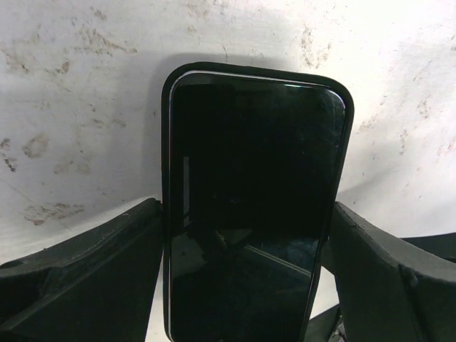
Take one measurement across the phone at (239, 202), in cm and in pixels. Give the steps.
Real size ≈ 7.3 cm
Opposite edges: (163, 202), (333, 202)
Size in pixels = 333 - 163 = 170 px
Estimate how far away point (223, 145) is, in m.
0.124
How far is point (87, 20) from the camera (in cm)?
10.9
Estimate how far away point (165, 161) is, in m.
0.125
